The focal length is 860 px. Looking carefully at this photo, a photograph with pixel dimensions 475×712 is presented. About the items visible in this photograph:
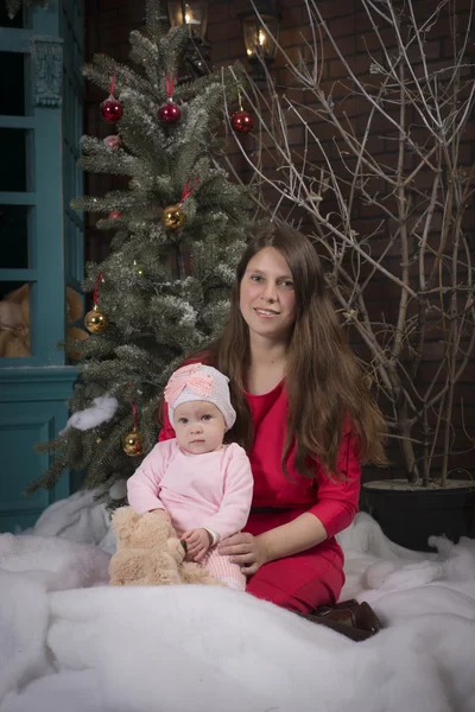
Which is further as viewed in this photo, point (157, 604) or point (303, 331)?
point (303, 331)

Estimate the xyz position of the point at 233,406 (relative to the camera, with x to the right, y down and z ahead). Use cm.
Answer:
(-1, 15, 256)

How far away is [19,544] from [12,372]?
1.74 m

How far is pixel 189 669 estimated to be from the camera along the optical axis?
68.8 inches

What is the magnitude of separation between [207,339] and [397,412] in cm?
105

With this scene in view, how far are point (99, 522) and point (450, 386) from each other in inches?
66.3

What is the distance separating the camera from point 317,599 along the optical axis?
243 centimetres

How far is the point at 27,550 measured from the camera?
2445mm

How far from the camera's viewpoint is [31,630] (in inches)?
75.2

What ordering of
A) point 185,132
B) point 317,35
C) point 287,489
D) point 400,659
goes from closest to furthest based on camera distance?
point 400,659 → point 287,489 → point 185,132 → point 317,35

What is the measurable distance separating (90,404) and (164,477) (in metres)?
1.41

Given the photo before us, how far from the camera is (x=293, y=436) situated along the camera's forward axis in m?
2.52

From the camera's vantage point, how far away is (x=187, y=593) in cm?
190

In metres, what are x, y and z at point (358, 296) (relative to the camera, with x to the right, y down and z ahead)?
(0.56, -0.28, 4.01)

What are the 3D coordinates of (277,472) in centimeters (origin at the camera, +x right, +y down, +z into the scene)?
(12, 34, 254)

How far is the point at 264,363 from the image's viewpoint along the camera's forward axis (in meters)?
2.64

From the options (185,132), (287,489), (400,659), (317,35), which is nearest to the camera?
(400,659)

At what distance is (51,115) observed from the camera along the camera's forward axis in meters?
4.27

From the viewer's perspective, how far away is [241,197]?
3.84m

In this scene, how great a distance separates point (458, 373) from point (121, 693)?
245 cm

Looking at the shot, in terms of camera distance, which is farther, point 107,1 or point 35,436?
point 107,1

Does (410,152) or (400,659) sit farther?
(410,152)

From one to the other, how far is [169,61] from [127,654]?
2819mm
